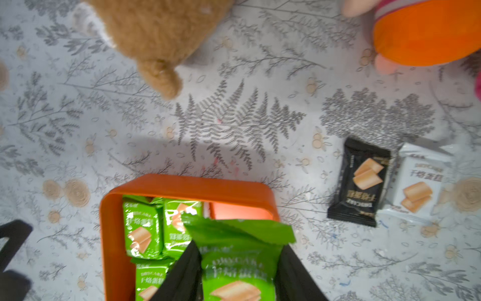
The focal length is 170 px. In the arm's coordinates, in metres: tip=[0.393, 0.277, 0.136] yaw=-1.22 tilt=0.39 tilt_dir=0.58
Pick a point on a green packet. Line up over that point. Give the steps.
Green packet: at (239, 246)
Going straight down, the gripper lands at: (239, 246)
Gap right in the image ≈ 0.002 m
Gap up in the image ≈ 0.012 m
Image right, in the arm's axes = (cos(yaw), sin(yaw)) = (cos(-1.22), sin(-1.22)) = (0.344, -0.939)
Image up, in the arm's axes = (-sin(yaw), cos(yaw)) = (0.939, 0.344)
Move = gap right * image right + gap up * image up = 0.002 * (0.344, -0.939) + 0.012 * (0.939, 0.344) = (0.012, 0.002) m
Target = tip + move = (0.393, 0.277) + (0.012, 0.002) = (0.405, 0.279) m
Distance to move = sqrt(0.012^2 + 0.002^2) = 0.012 m
Already lined up (within 0.02 m)? 0.012 < 0.02, so yes
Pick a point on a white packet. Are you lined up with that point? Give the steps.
White packet: at (418, 179)
Going straight down, the gripper lands at: (239, 246)
Gap right in the image ≈ 0.184 m
Gap up in the image ≈ 0.016 m
Image right, in the arm's axes = (cos(yaw), sin(yaw)) = (cos(-1.22), sin(-1.22)) = (0.344, -0.939)
Image up, in the arm's axes = (-sin(yaw), cos(yaw)) = (0.939, 0.344)
Move = gap right * image right + gap up * image up = 0.184 * (0.344, -0.939) + 0.016 * (0.939, 0.344) = (0.078, -0.167) m
Target = tip + move = (0.393, 0.277) + (0.078, -0.167) = (0.471, 0.110) m
Distance to move = sqrt(0.078^2 + (-0.167)^2) = 0.184 m
Lined up (within 0.02 m)? 0.184 >= 0.02, so no
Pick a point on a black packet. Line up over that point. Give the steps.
Black packet: at (354, 205)
Going straight down, the gripper lands at: (239, 246)
Gap right in the image ≈ 0.120 m
Gap up in the image ≈ -0.013 m (as if seen from straight overhead; perspective puts the point's pixel above the landing spot)
Image right, in the arm's axes = (cos(yaw), sin(yaw)) = (cos(-1.22), sin(-1.22)) = (0.344, -0.939)
Image up, in the arm's axes = (-sin(yaw), cos(yaw)) = (0.939, 0.344)
Move = gap right * image right + gap up * image up = 0.120 * (0.344, -0.939) + (-0.013) * (0.939, 0.344) = (0.029, -0.117) m
Target = tip + move = (0.393, 0.277) + (0.029, -0.117) = (0.422, 0.160) m
Distance to move = sqrt(0.029^2 + (-0.117)^2) = 0.121 m
Already lined up (within 0.02 m)? 0.121 >= 0.02, so no
